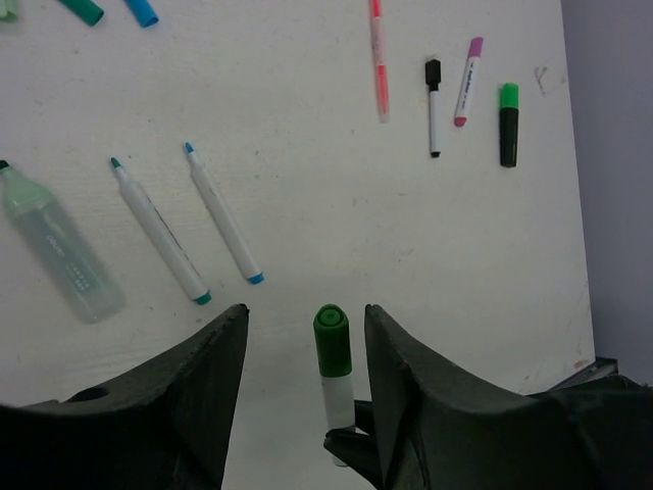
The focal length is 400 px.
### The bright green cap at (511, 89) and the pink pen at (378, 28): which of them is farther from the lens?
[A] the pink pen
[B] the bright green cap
[B] the bright green cap

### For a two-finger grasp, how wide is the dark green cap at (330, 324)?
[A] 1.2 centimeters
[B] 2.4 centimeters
[A] 1.2 centimeters

